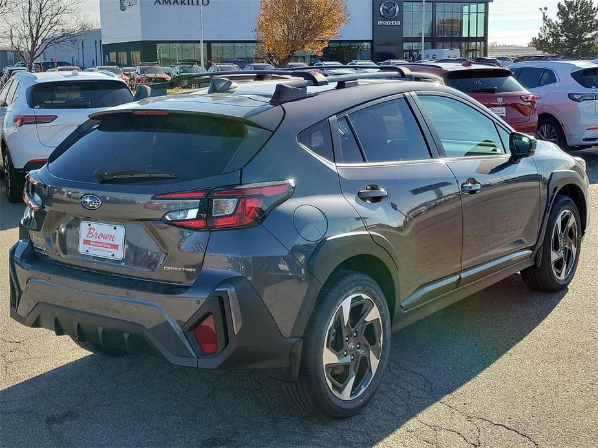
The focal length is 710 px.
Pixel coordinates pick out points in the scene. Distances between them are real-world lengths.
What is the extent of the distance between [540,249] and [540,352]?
109cm

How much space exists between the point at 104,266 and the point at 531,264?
10.7 feet

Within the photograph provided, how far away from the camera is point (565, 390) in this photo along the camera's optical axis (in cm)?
392

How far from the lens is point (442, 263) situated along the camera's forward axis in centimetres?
420

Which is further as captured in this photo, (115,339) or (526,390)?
(526,390)

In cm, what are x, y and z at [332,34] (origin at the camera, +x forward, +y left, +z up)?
(5122, -242, 1367)

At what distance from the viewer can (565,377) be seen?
13.4 feet

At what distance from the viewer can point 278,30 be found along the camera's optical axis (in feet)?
164

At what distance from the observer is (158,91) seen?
4.51 m

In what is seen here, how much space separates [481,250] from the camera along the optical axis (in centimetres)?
459

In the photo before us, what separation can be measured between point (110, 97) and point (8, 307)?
505cm

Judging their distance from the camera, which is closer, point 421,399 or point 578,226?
point 421,399

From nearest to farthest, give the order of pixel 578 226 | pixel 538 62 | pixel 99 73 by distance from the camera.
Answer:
pixel 578 226, pixel 99 73, pixel 538 62

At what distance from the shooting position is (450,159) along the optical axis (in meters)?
4.40

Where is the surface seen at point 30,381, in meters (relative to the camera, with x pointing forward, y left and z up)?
(4.08, 1.54, -0.91)

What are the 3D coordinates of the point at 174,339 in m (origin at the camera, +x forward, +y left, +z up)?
(3.15, 0.55, -0.51)

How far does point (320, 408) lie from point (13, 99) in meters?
8.26

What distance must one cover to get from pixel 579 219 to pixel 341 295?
3118 mm

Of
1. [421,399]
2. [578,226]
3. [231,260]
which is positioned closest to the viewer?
[231,260]

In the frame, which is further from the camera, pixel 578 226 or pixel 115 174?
pixel 578 226

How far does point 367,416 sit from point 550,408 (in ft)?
3.15

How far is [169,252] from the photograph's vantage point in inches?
126

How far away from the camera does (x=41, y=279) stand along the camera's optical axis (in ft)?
11.7
